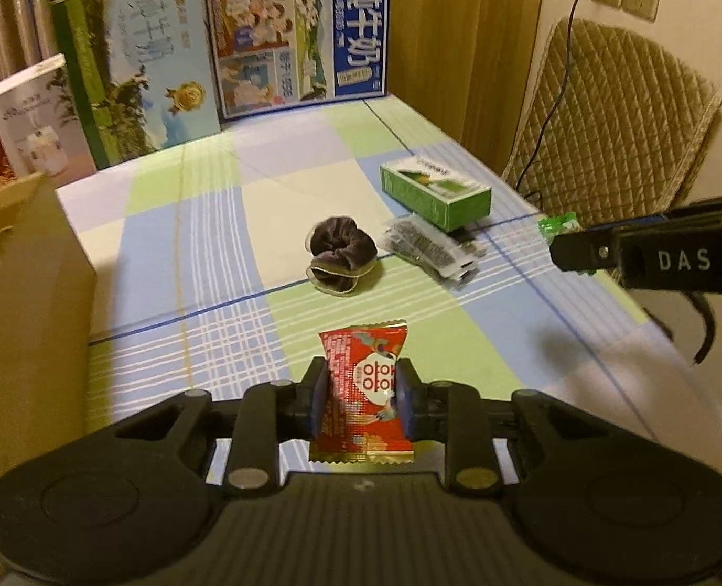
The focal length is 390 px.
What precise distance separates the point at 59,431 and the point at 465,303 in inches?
12.97

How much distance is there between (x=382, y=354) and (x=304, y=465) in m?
0.12

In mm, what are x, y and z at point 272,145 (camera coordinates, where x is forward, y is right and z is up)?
(498, -121, 200)

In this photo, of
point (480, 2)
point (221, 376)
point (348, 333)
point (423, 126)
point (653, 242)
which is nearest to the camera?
point (653, 242)

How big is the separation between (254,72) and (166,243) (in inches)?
12.63

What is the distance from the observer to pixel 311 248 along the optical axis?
0.33 metres

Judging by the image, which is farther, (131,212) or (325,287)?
(131,212)

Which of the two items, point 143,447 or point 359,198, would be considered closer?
point 143,447

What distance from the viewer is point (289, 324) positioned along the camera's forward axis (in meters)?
0.31

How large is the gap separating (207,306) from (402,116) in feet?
1.41

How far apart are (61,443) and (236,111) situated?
1.728ft

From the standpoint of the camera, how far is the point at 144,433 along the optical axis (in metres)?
0.08

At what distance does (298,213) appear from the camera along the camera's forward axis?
0.40m

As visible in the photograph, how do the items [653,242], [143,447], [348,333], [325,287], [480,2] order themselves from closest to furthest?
[143,447], [653,242], [348,333], [325,287], [480,2]

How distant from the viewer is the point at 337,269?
0.31m

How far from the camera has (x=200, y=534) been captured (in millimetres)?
47

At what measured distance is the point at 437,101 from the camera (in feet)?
2.58

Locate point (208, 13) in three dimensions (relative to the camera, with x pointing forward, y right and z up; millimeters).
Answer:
(417, -217, 390)

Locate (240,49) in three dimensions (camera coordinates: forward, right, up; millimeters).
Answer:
(476, -180, 356)

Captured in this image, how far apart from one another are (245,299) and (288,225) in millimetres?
100

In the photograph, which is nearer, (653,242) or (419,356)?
(653,242)

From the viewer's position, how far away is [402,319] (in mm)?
312

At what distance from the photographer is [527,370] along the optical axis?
0.28 metres
